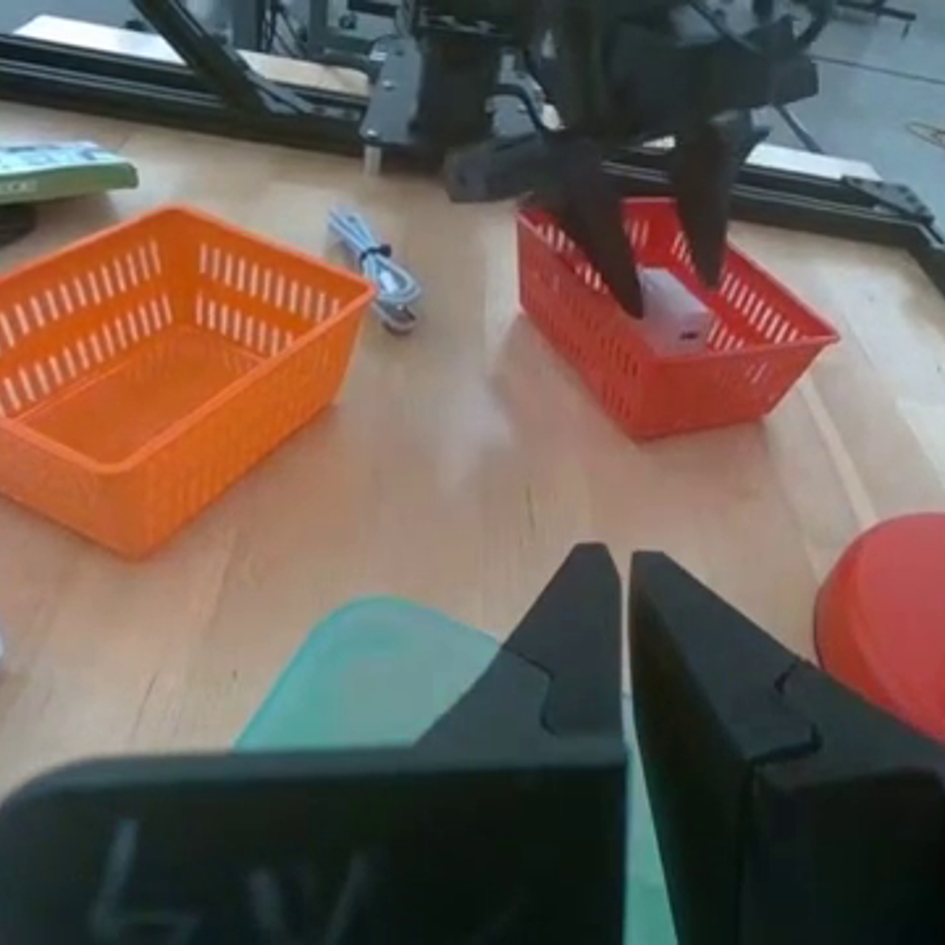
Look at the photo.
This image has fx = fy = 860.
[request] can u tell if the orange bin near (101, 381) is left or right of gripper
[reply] Left.
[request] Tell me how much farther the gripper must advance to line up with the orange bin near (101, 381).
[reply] 25.9 centimetres.
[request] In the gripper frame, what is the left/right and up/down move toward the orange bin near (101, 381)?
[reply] 20.6 centimetres to the left and 3.8 centimetres down.
